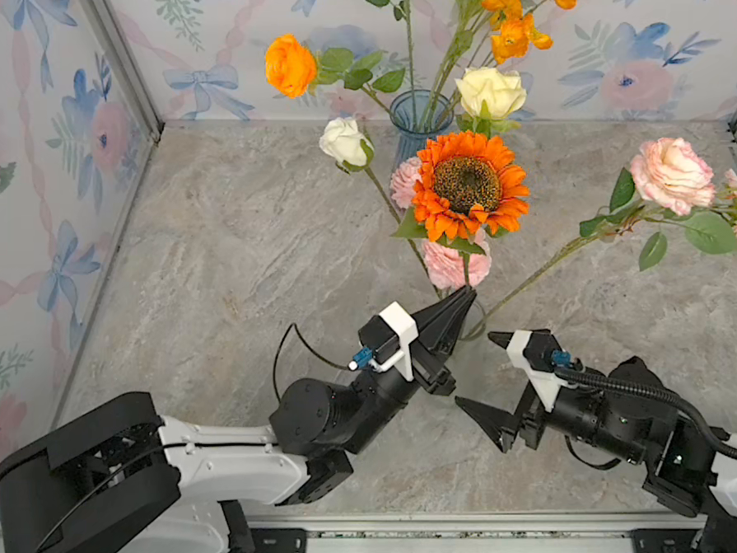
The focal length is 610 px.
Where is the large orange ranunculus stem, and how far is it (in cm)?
(294, 71), 72.0 cm
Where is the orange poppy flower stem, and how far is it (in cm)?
(514, 31), 83.4 cm
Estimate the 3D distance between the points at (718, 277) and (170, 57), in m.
1.044
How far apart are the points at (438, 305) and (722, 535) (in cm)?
39.8
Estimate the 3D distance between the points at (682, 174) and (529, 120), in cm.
72.9
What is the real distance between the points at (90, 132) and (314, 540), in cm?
74.4
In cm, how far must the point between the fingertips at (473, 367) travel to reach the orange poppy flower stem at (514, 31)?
44.4
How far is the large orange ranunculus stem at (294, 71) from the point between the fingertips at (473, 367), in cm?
41.4
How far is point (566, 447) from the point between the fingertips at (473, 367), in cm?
13.8
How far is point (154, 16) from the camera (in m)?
1.074
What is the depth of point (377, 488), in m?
0.815
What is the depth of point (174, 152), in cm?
119.9
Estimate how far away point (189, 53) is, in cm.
113.6
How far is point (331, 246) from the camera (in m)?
1.059
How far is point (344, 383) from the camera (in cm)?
64.7
